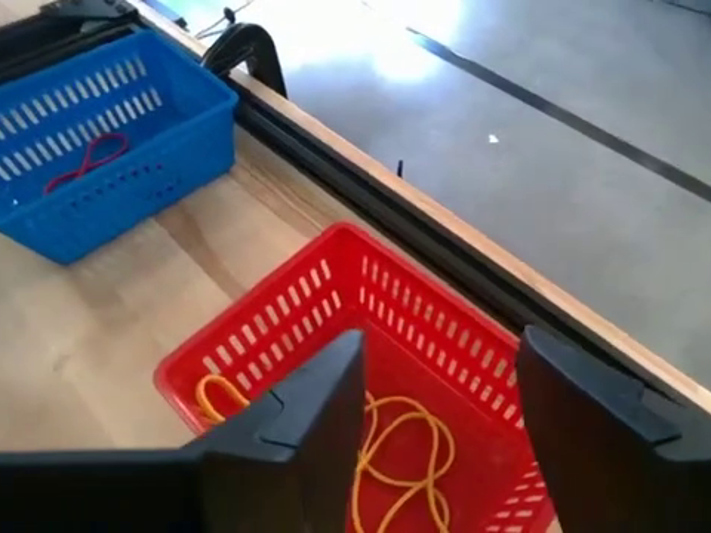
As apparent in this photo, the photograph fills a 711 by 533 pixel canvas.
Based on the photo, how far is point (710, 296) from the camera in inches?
50.06

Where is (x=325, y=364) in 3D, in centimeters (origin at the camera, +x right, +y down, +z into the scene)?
(-0.5, 1.7, 8.4)

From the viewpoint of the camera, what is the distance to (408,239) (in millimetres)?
297

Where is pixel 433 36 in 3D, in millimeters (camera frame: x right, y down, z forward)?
(344, -1011, 2083)

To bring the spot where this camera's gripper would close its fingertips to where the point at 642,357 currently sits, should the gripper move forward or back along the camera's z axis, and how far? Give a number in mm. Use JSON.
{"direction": "forward", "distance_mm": 126}

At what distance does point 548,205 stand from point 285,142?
52.70 inches

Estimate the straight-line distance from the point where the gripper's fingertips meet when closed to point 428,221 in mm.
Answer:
192

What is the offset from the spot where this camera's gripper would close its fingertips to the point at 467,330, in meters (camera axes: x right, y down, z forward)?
(0.030, 0.010, 0.108)

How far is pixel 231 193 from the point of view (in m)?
0.337

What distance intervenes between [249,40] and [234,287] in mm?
219

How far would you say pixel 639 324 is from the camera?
1230 mm

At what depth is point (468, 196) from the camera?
1.528 m

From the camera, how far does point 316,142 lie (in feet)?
1.090

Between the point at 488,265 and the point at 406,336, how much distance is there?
0.065 m

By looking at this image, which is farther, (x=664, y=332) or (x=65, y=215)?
(x=664, y=332)

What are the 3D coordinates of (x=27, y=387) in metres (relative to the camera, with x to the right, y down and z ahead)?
(-0.169, 0.062, 0.263)

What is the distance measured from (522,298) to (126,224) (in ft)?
0.807

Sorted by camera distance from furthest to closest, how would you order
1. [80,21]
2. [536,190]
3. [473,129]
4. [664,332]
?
[473,129] > [536,190] > [664,332] > [80,21]

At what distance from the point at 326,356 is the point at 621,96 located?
2128 mm

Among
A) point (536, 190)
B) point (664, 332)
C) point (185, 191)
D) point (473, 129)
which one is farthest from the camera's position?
point (473, 129)

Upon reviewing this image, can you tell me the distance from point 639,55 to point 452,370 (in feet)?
7.516

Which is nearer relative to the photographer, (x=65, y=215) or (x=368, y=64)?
(x=65, y=215)

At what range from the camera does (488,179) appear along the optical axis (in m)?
1.564

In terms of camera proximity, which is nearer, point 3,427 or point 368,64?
point 3,427

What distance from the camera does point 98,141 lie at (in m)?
0.364

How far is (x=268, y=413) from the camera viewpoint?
6.7 centimetres

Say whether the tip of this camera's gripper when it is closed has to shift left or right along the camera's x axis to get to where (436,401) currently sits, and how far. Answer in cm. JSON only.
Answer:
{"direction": "right", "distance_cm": 2.0}
